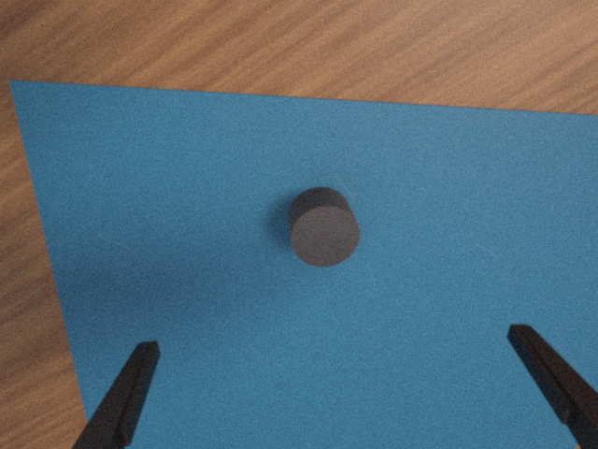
(1) Estimate the distance between the camera and the spot at (283,396). Reply in plain English.
Solution: Roughly 22.2 cm from the viewpoint.
(2) Estimate, in the real 3D scene, the distance from the spot at (512,238) to the spot at (79,162). Reply in plain English.
Solution: roughly 18.0 cm
(3) Distance of the cap at (322,227) from the lens? Reply in plain English.
Solution: It's roughly 15.7 cm from the lens.
